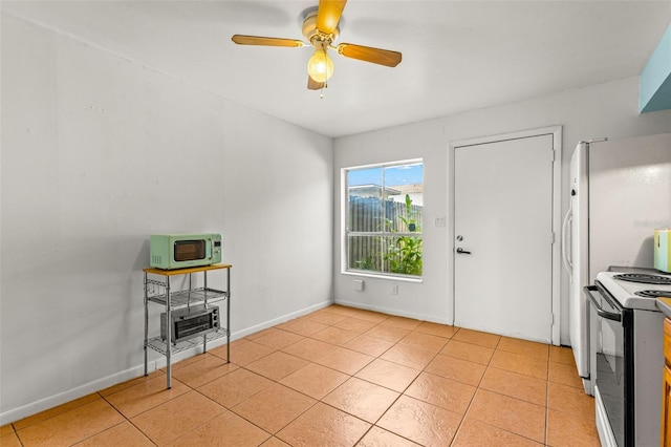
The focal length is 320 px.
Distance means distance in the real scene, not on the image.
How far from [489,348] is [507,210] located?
140 cm

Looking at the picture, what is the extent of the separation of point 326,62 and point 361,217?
289 cm

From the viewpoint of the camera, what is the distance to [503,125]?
3.35 m

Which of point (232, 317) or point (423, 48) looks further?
point (232, 317)

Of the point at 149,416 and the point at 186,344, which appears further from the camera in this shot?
the point at 186,344

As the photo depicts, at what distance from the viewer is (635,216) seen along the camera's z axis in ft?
6.88

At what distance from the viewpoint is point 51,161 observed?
2117mm

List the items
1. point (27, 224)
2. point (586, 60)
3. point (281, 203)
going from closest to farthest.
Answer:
point (27, 224)
point (586, 60)
point (281, 203)

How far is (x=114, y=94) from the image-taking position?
7.93 feet

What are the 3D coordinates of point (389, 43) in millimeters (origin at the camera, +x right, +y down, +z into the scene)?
(380, -1266, 2252)

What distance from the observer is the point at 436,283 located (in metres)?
3.81

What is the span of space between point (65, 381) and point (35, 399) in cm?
16

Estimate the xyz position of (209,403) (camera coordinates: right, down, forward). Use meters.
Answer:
(-0.85, 1.22, 2.16)

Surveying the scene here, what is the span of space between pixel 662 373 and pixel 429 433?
3.71ft

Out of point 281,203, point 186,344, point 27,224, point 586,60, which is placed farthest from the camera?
point 281,203

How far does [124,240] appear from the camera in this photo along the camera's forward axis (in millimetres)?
2461

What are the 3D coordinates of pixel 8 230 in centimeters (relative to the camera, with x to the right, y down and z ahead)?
(-199, 4, 195)

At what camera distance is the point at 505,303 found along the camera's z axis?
11.1ft

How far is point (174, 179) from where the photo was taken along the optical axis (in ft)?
9.21

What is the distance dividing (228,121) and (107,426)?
8.59ft

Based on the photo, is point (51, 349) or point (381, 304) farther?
point (381, 304)

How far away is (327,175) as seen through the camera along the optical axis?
4.59m

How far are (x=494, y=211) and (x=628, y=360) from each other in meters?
2.22
